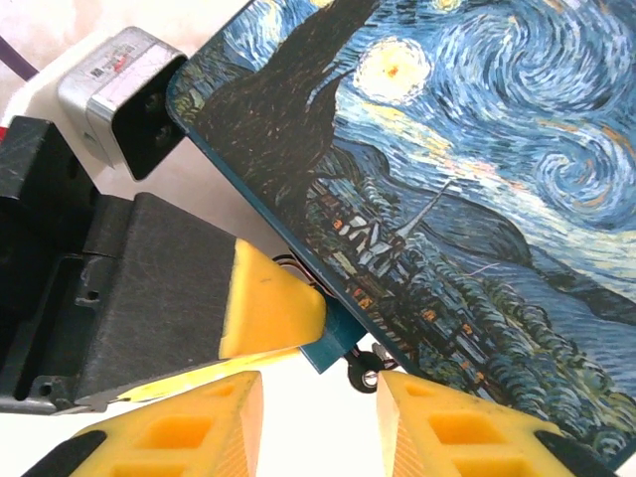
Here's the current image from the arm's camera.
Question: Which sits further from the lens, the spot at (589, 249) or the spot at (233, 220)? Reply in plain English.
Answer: Of the pair the spot at (233, 220) and the spot at (589, 249), the one farther out is the spot at (233, 220).

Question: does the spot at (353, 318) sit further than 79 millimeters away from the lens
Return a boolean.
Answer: True

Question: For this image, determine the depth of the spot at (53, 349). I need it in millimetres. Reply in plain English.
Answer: The camera is separated from the spot at (53, 349) by 105 millimeters.

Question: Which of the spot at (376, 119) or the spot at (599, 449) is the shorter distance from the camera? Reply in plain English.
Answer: Comparing the spot at (376, 119) with the spot at (599, 449), the nearer to the camera is the spot at (599, 449).

